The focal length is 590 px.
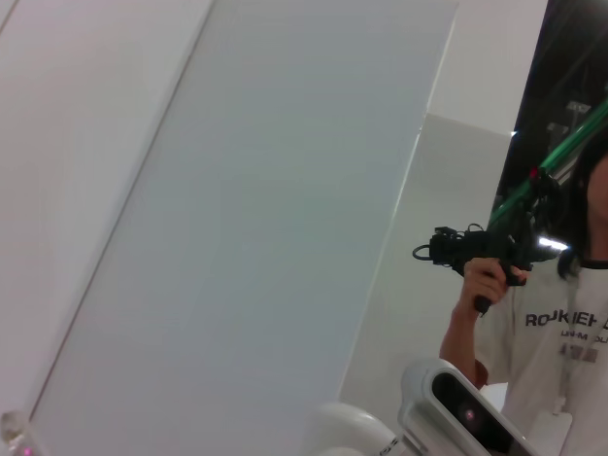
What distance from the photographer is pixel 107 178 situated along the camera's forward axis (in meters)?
0.799

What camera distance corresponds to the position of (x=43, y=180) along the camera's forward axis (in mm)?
663

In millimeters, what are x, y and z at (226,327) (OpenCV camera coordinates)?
(-110, 141, 842)

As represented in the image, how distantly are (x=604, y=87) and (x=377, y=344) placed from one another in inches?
138.39

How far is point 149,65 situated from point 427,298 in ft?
4.398

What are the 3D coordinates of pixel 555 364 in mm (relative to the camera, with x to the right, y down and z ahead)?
(432, 235, 1034)

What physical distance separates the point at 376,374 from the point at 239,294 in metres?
1.121

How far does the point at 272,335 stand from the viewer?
2.757 ft

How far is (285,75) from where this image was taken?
93.3 cm

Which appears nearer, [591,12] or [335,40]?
[335,40]

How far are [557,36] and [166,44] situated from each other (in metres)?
4.067

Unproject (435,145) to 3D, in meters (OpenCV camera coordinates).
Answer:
(0.454, -0.285, 2.051)

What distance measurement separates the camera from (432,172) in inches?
79.78

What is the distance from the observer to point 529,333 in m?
1.096

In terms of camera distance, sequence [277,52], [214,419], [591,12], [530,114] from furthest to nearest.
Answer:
[530,114], [591,12], [277,52], [214,419]

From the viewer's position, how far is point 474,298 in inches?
38.71

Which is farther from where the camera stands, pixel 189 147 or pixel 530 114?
pixel 530 114

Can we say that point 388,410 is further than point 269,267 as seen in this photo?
Yes

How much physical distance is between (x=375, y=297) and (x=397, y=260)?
0.474 feet

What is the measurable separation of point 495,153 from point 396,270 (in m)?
0.540

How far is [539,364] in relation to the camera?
1057 mm

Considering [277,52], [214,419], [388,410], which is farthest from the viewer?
[388,410]

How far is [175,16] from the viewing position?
847 millimetres
